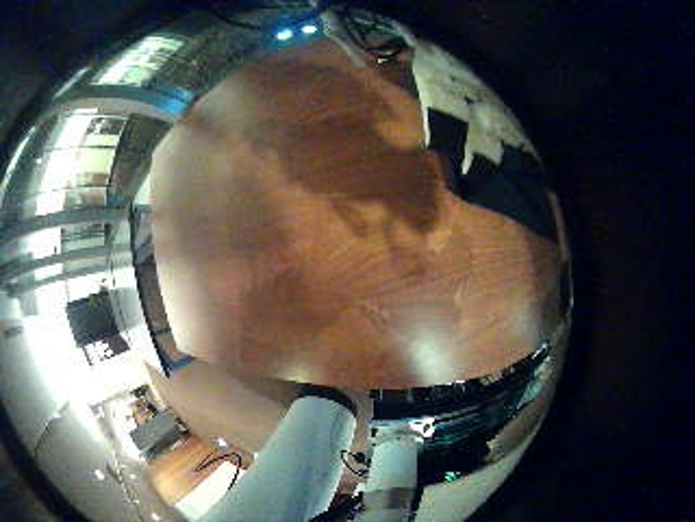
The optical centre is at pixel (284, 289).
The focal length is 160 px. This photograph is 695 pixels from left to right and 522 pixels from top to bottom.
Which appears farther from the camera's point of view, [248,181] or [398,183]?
[248,181]

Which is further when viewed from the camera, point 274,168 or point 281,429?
point 281,429

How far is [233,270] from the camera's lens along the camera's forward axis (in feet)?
0.752

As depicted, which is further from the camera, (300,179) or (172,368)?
(172,368)

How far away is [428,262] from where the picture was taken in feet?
0.394

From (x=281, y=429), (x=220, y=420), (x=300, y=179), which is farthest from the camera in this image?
(x=220, y=420)

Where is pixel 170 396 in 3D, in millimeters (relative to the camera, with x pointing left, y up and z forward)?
(3051, -2917, 3312)

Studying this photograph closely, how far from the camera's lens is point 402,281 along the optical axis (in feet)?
0.446

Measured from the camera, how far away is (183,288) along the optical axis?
0.996 feet

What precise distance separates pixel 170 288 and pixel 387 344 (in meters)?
0.423

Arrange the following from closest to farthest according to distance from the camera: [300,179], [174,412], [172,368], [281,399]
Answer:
[300,179], [172,368], [281,399], [174,412]

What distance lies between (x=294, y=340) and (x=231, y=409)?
7.663 feet

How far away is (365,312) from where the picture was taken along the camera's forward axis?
0.158 meters

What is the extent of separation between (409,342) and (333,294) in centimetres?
10.0

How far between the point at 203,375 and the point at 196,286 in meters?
2.202

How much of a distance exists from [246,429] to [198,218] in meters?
2.619

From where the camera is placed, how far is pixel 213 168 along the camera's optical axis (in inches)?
8.30

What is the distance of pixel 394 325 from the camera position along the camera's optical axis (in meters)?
0.146

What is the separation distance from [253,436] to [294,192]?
2.736m

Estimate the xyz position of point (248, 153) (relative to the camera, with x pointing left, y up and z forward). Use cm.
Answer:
(4.7, 18.7, 18.0)

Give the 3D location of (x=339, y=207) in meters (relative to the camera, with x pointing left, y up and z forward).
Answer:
(-0.057, 0.083, 0.149)

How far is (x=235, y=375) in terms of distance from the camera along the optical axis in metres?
1.538

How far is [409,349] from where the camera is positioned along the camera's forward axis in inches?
5.59
